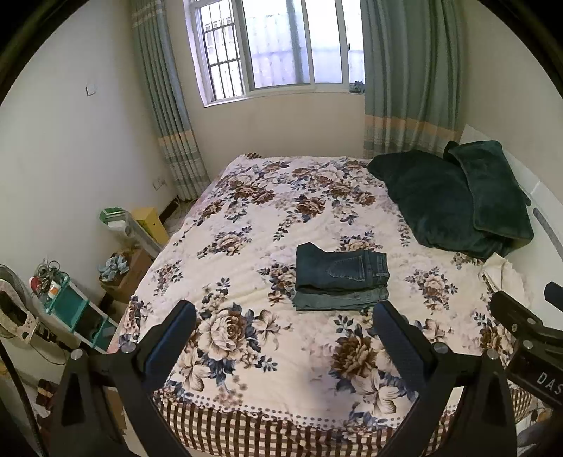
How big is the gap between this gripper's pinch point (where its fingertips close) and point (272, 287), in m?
0.692

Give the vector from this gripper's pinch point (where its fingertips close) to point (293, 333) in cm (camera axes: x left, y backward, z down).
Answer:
(-3.2, -53.2, 28.0)

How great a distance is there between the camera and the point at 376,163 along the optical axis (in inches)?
51.77

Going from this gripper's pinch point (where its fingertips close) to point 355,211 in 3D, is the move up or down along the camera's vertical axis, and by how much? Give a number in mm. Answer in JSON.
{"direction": "up", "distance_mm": 175}

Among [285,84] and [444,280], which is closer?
[444,280]

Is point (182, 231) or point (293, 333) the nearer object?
point (293, 333)

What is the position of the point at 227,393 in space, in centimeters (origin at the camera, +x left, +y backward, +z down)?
(17.5, -51.7, 47.6)

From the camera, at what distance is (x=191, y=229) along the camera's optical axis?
3.774 feet

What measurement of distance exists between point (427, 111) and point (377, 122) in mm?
486

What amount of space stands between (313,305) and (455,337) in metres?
0.565

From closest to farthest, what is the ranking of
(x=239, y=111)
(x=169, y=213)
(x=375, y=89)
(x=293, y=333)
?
1. (x=293, y=333)
2. (x=375, y=89)
3. (x=239, y=111)
4. (x=169, y=213)

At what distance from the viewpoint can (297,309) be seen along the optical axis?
724 mm

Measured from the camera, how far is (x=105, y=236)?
4.281 ft

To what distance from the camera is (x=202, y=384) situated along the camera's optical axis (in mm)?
540

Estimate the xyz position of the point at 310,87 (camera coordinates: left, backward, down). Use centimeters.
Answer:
(-22.1, -149.0, -127.7)

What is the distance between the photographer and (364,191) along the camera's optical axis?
121.8 cm

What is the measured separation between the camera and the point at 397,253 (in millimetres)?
866

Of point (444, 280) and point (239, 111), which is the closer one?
point (444, 280)

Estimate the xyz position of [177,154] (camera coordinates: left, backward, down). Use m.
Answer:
(1.084, -1.890, -0.848)

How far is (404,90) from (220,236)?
1686mm

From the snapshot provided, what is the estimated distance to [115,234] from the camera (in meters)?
1.365

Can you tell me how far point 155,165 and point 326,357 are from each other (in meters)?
2.278

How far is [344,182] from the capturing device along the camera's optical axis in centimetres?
129.9

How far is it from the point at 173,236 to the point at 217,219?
0.294 meters

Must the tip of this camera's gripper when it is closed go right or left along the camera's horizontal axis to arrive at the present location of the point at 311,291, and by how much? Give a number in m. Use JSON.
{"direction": "right", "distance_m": 0.088}

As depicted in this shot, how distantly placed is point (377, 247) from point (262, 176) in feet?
3.054

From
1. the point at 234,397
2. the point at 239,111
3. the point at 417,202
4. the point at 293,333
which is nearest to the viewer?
the point at 234,397
